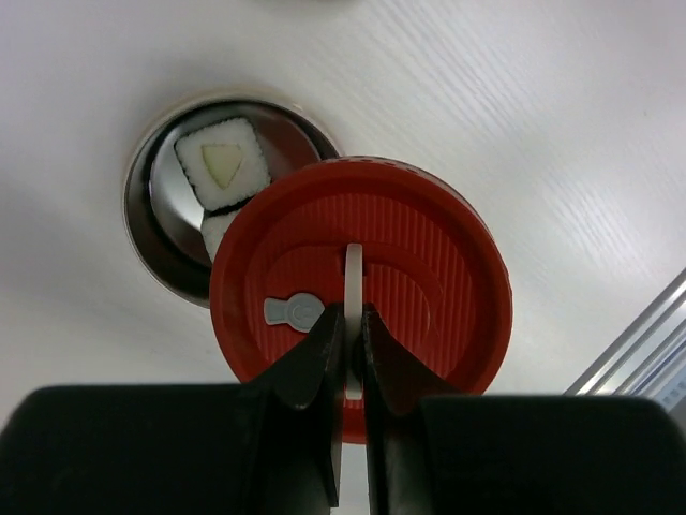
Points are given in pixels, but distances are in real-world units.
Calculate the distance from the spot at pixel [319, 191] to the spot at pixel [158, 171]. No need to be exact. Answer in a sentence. Going straight from the spot at pixel [319, 191] to the spot at pixel [158, 171] covers 5 inches.
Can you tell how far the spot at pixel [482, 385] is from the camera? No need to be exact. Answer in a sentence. The camera's distance to the spot at pixel [482, 385] comes out to 6 inches.
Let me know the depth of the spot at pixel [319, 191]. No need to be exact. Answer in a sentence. Relative to the camera, the spot at pixel [319, 191] sits at a depth of 6 inches.
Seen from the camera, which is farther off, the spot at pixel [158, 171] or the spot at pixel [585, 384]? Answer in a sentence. Between the spot at pixel [158, 171] and the spot at pixel [585, 384], the one lying at greater depth is the spot at pixel [585, 384].
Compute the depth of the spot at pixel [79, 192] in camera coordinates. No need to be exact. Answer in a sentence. The picture puts the spot at pixel [79, 192] at a depth of 9 inches.
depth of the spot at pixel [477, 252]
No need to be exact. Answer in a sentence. The camera is separated from the spot at pixel [477, 252] by 6 inches.
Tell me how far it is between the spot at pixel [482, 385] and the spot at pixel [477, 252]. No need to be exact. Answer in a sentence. The actual distance between the spot at pixel [482, 385] and the spot at pixel [477, 252] is close to 2 inches.
